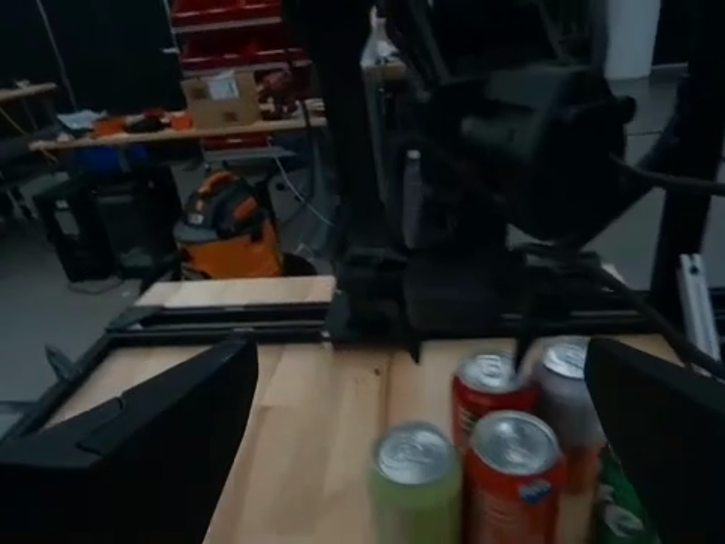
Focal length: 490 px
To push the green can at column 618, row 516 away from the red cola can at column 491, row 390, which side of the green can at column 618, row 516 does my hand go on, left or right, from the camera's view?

left

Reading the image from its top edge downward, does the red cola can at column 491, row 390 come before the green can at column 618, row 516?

yes

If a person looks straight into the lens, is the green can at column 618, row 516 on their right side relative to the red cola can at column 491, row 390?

no

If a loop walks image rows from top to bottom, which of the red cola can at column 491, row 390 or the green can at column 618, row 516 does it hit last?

the green can

